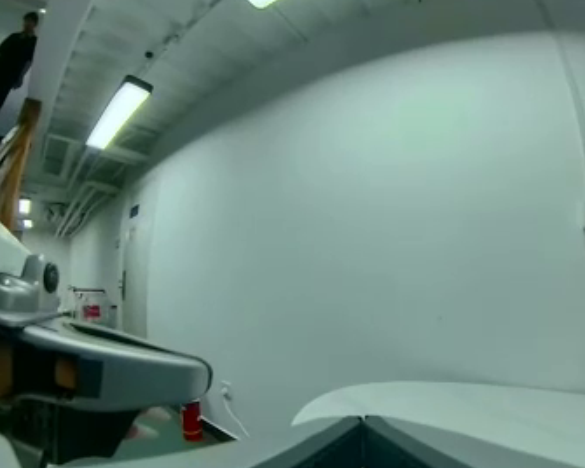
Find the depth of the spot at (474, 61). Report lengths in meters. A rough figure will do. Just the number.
0.88

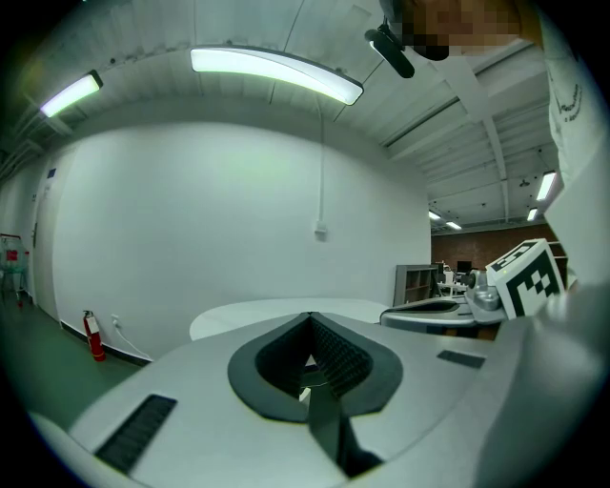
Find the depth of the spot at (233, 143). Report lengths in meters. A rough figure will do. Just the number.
0.99

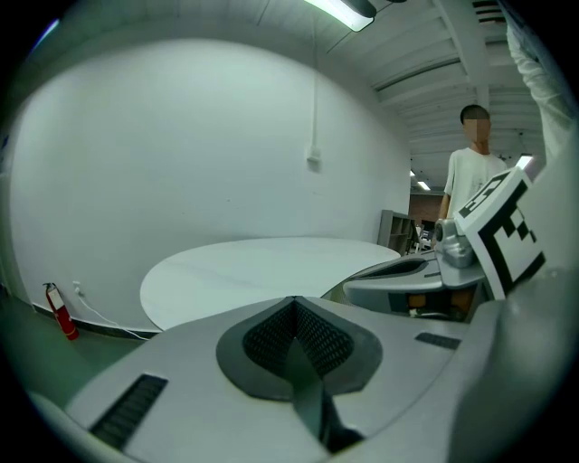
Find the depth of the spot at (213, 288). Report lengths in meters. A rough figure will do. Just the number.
0.29

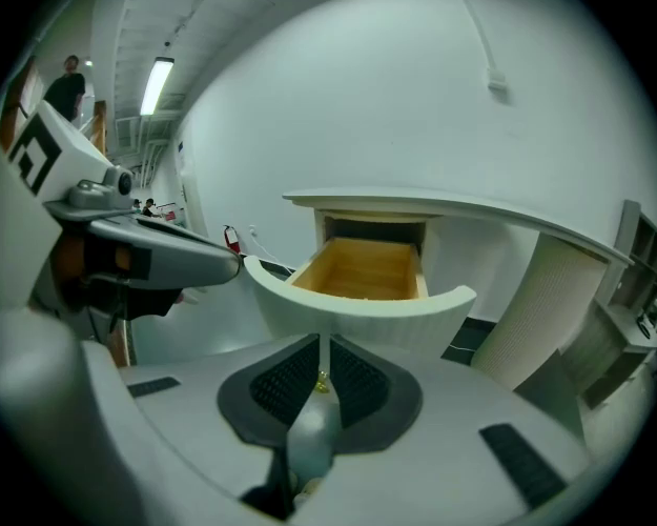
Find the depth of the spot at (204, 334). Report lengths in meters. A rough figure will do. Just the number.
0.83

